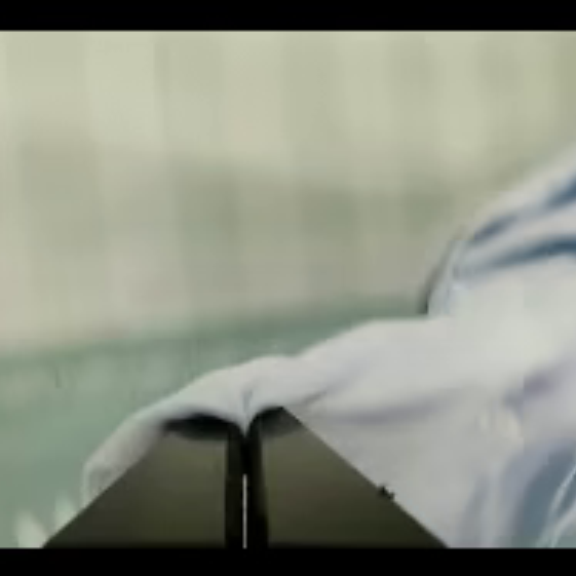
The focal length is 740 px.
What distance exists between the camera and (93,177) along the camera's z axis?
0.364 metres

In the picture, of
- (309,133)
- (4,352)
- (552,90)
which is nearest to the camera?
(4,352)

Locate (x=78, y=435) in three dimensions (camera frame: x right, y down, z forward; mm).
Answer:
(-101, 71, 352)

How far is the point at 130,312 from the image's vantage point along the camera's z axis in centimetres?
37.0

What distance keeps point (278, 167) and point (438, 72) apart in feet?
0.466

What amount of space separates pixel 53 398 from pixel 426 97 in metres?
0.296

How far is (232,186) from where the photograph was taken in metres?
0.403

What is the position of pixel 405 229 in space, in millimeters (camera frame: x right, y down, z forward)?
(72, -36, 462)

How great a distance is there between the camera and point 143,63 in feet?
1.239

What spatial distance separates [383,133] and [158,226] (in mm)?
161

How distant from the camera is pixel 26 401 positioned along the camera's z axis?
34.1 cm

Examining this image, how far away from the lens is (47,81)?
0.352m

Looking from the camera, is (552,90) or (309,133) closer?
(309,133)

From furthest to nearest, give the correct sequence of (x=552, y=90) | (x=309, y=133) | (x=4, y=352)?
(x=552, y=90) → (x=309, y=133) → (x=4, y=352)

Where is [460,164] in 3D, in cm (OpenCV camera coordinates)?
(11.2, -8.1, 49.0)

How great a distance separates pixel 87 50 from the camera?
36.2 centimetres

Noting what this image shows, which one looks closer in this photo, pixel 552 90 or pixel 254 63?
pixel 254 63

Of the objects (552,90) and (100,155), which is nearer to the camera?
(100,155)

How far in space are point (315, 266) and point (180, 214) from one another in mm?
87

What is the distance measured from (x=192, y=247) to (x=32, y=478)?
0.458ft

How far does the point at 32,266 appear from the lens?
347 millimetres

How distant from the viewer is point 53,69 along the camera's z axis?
0.354 m

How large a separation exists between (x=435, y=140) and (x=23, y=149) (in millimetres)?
260
